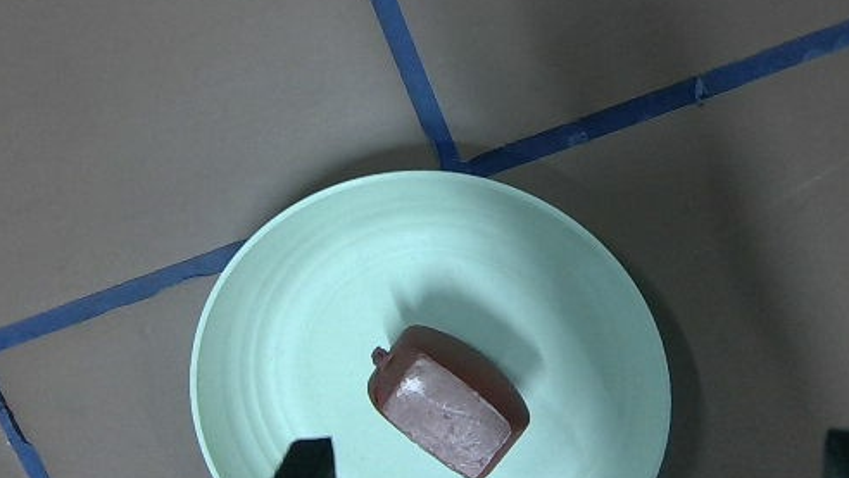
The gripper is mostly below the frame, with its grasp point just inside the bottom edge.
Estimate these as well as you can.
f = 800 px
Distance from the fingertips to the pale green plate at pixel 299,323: 21.4 cm.
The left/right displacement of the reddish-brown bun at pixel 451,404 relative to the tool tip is 3.7 cm left.
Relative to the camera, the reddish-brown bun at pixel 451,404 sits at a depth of 30.6 cm.
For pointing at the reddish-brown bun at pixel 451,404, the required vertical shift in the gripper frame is down.
